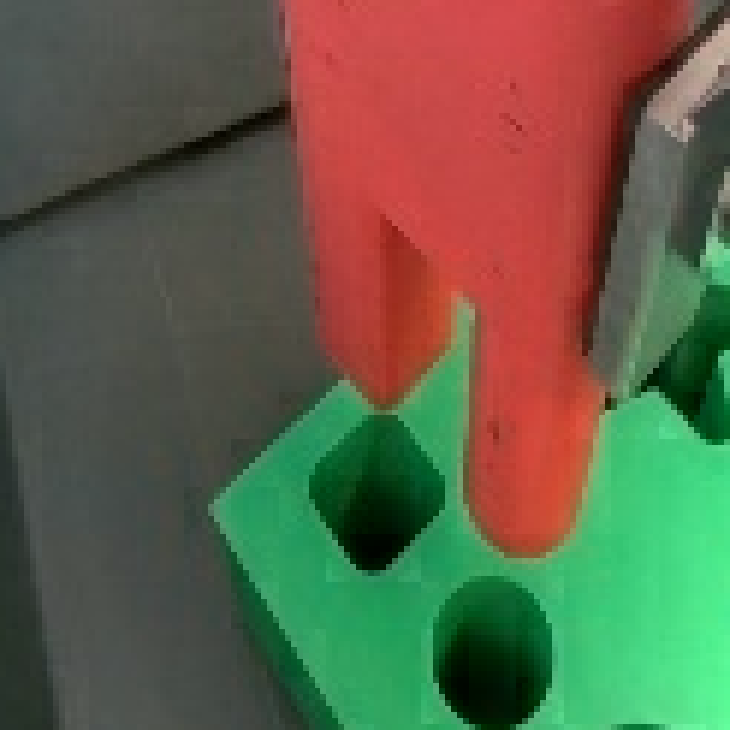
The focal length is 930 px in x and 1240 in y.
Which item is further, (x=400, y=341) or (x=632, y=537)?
(x=632, y=537)

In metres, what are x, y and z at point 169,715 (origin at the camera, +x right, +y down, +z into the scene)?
(-0.052, 0.069, 0.249)

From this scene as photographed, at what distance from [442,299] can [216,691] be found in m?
0.116

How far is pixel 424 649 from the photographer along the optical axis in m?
0.202

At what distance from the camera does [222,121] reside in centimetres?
33.7

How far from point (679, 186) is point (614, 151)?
11mm

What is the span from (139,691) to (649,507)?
5.45 inches

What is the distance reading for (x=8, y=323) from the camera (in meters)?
0.310

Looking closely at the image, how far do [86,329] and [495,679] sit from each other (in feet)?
0.521

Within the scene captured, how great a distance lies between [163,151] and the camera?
1.092 ft

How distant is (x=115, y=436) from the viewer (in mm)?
288

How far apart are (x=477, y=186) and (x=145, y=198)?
0.226m

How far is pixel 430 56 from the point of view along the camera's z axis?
0.397 feet

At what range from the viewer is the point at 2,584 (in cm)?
25.3

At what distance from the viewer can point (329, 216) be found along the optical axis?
0.164 meters

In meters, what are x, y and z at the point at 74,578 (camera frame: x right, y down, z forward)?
(-0.082, 0.046, 0.268)

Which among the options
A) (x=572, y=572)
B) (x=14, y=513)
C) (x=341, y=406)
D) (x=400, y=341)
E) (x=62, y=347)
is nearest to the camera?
(x=400, y=341)

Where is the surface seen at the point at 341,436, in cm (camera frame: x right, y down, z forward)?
(-0.6, 1.3, 22.6)

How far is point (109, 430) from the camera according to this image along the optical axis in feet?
0.950

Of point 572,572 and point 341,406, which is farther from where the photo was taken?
point 341,406

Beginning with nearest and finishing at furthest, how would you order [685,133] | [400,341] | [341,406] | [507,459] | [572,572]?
[685,133] < [507,459] < [400,341] < [572,572] < [341,406]

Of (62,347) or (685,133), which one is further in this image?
(62,347)

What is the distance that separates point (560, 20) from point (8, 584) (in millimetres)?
208
